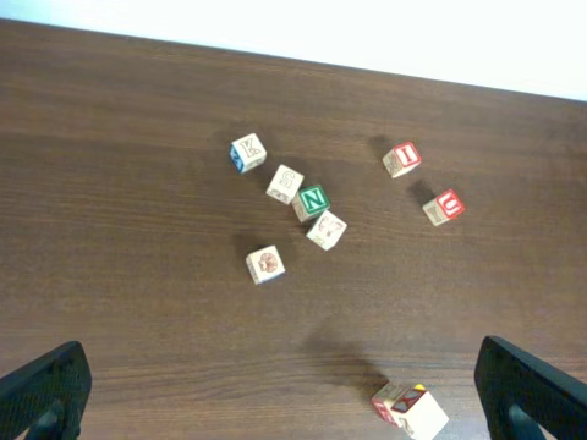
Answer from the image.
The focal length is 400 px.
- Find the distance between point (x=491, y=314) and the camera. Answer in meters. Answer in a sentence.
- From where the picture was taken, point (x=491, y=314) is about 0.498 m away.
- Who's farther from the camera here, point (x=143, y=125) or point (x=525, y=100)? Answer in a sentence.
- Between point (x=143, y=125) and point (x=525, y=100), the object deeper in the scene is point (x=525, y=100).
- How far from the camera would you say point (x=122, y=136) is (meters)? Answer in a sentence.
- Judging by eye, point (x=122, y=136) is 0.451 m from the camera.
- What's the distance from my viewpoint to point (x=239, y=88) (meters)? Answer in a sentence.
- The depth of point (x=239, y=88) is 0.508 m.
